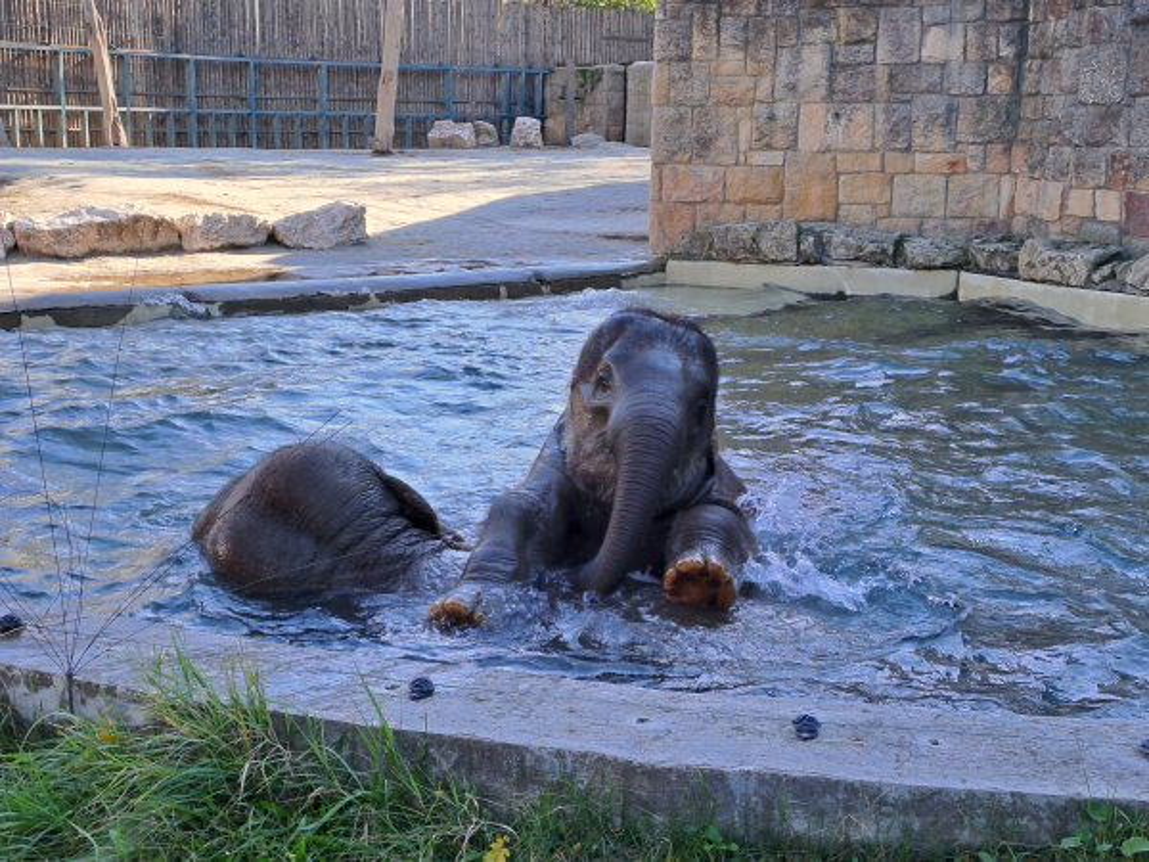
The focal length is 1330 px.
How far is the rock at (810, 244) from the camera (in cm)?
1240.6
